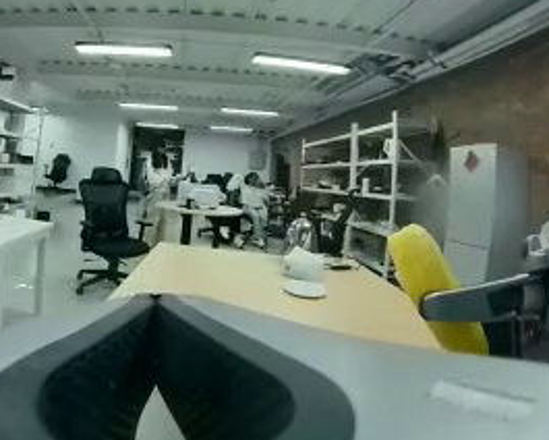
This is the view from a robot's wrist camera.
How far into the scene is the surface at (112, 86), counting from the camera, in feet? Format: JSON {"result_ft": 14.4}
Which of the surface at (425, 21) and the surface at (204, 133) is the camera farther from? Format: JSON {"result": "surface at (204, 133)"}
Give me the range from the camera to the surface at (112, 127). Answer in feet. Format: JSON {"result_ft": 15.4}
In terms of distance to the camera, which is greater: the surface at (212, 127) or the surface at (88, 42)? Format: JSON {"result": "surface at (212, 127)"}
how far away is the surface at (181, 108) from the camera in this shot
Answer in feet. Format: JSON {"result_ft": 16.1}
